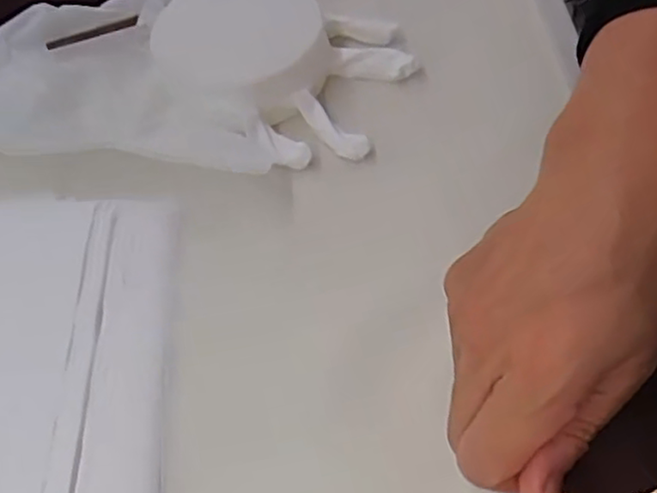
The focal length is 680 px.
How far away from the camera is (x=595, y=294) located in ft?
0.678

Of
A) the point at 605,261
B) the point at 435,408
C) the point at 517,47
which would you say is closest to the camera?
the point at 605,261

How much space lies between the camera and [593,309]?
8.09 inches

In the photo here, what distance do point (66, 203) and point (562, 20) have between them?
0.288m

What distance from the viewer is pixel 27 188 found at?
34.5cm

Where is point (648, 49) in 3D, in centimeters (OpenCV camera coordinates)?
(11.9, -7.3, 24.5)

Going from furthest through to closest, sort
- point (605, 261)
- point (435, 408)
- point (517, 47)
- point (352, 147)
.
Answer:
point (517, 47), point (352, 147), point (435, 408), point (605, 261)

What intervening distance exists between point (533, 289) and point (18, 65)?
0.316 m

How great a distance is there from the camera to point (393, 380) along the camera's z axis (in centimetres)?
28.7

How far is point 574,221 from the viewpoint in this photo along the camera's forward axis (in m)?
0.222

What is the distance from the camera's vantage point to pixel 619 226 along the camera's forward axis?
21.4 centimetres

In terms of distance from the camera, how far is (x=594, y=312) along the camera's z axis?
0.674ft

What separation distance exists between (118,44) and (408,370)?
0.852ft

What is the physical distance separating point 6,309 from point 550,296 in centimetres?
29.0

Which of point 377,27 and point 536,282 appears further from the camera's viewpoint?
point 377,27

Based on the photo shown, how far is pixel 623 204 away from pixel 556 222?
22mm

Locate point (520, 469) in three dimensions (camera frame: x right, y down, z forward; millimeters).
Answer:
(62, 71, 219)

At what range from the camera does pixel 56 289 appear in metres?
0.367

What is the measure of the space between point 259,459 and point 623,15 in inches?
9.14

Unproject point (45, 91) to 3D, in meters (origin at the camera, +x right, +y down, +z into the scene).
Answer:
(-0.154, -0.084, 0.376)

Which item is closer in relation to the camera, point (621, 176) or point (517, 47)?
point (621, 176)

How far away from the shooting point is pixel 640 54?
0.810 ft

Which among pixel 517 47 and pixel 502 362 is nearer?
pixel 502 362
